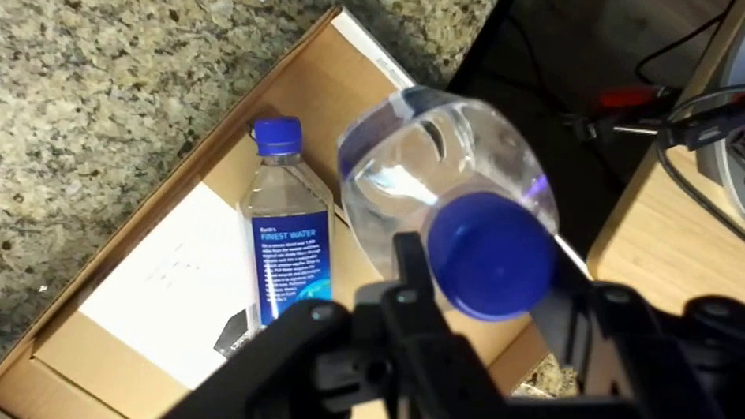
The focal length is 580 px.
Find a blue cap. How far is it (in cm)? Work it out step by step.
Position in the image: (492, 254)
Edges: (441, 208), (536, 302)
Size in the image = sqrt((536 - 441)^2 + (302 - 208)^2) = 134 px
Physical size ≈ 3.6 cm
Distance from the camera = focal length * physical size / size in the image = 580 * 3.6 / 134 = 15.6 cm
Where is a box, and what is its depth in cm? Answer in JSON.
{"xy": [74, 392], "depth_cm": 43.8}
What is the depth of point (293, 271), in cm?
37.1
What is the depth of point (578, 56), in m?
1.403
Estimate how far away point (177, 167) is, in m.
0.395
